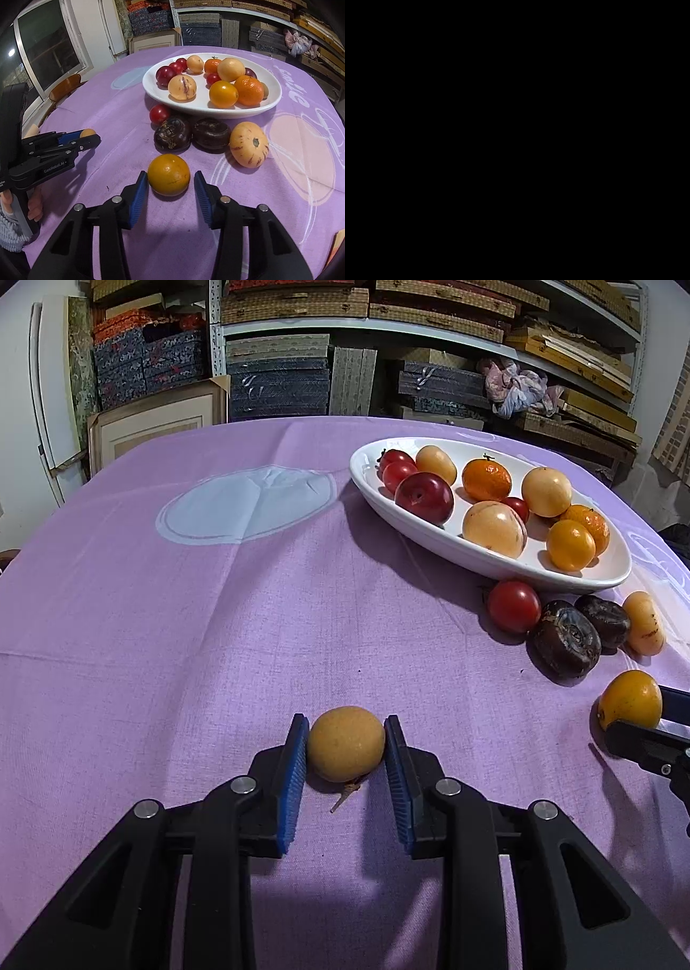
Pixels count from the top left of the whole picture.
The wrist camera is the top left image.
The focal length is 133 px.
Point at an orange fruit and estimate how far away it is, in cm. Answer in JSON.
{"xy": [168, 174], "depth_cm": 10.4}
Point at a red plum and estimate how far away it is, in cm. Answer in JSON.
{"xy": [160, 114], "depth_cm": 16.6}
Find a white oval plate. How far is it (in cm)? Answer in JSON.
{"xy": [274, 101], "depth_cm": 13.5}
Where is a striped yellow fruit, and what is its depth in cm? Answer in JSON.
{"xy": [248, 144], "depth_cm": 10.8}
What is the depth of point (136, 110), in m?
0.225
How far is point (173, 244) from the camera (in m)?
0.092
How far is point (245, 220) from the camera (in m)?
0.061
